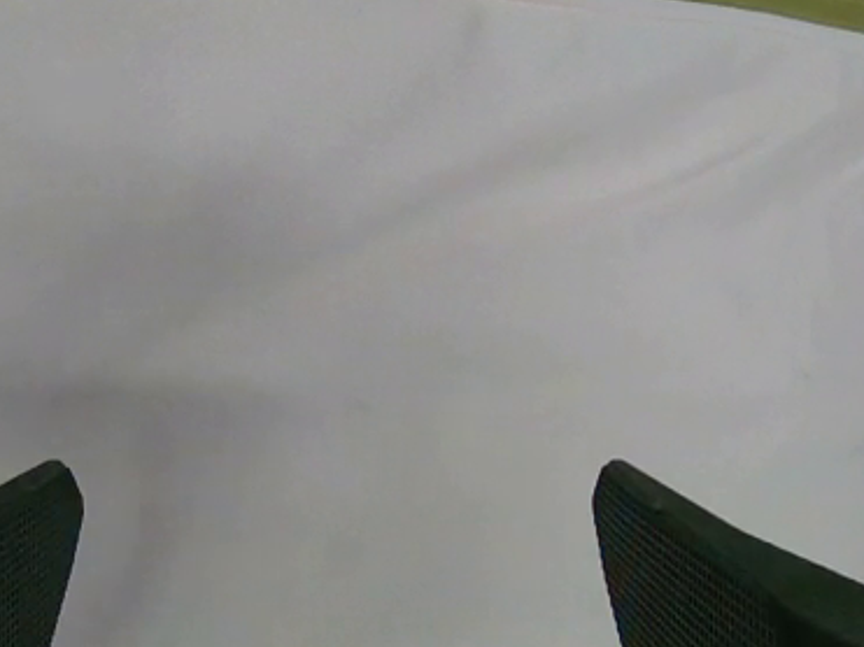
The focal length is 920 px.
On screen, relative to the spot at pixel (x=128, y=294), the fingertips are lower.
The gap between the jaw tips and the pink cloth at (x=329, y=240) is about 9.7 centimetres.
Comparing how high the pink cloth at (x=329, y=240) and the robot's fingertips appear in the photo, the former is higher.
